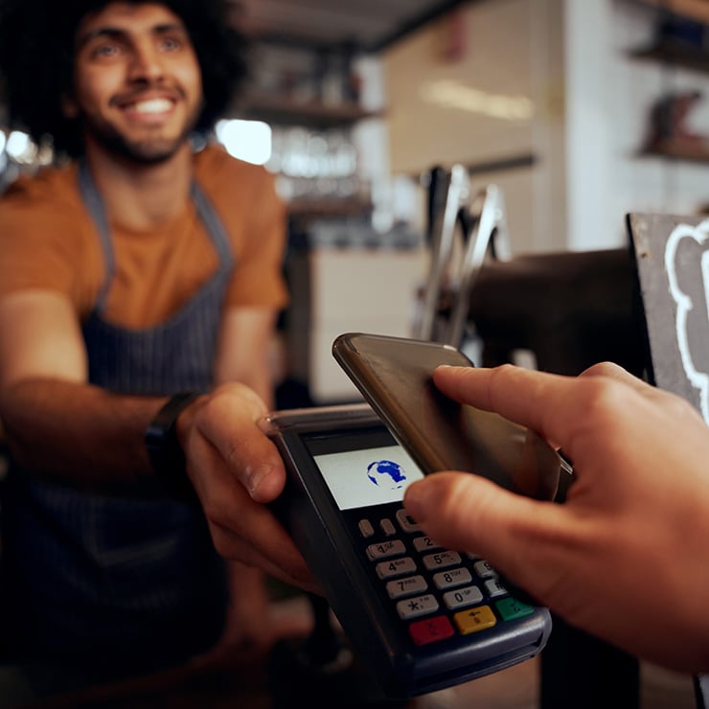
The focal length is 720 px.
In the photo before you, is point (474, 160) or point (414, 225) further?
point (474, 160)

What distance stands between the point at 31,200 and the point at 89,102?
17cm

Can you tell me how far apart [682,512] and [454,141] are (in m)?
3.19

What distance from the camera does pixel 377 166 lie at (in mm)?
3689

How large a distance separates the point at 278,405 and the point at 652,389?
1515 millimetres

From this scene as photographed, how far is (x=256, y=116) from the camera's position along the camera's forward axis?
10.4 feet

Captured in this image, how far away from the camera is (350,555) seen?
0.31m

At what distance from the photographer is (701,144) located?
3.25 m

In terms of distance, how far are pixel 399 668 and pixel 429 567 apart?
0.19 feet

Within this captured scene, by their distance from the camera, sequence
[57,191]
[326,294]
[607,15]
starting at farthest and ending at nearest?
[607,15] → [326,294] → [57,191]

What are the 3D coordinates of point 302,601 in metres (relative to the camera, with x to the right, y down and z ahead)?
(-0.07, 0.32, 0.92)

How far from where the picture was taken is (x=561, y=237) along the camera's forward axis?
2730mm

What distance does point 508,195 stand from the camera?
2.94 meters

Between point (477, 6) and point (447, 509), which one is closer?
point (447, 509)

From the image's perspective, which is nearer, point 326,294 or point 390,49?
point 326,294

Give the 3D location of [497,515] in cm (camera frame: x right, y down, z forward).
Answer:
(5, 5, 23)

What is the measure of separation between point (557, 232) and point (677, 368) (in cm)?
246

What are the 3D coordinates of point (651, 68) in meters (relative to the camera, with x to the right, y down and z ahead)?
(1.34, -1.29, 3.23)

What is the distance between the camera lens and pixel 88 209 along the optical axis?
1.05 metres

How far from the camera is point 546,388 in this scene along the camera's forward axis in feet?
0.86

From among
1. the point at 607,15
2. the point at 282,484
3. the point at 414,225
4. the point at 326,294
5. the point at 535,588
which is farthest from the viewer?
the point at 607,15

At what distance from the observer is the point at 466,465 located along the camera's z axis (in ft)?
0.91

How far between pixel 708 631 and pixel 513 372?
108 mm
